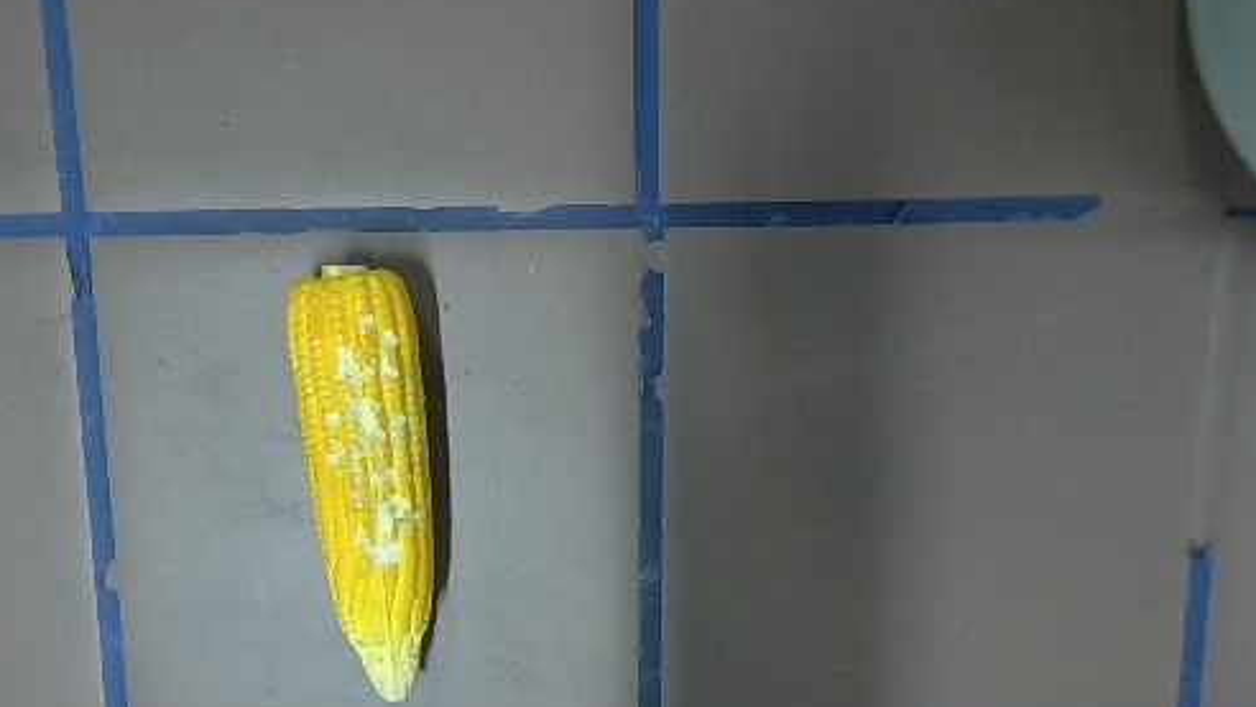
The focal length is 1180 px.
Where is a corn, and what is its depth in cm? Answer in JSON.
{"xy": [351, 325], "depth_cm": 45.2}
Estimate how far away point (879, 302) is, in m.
0.49
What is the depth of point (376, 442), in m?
0.46
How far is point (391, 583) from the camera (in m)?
0.47
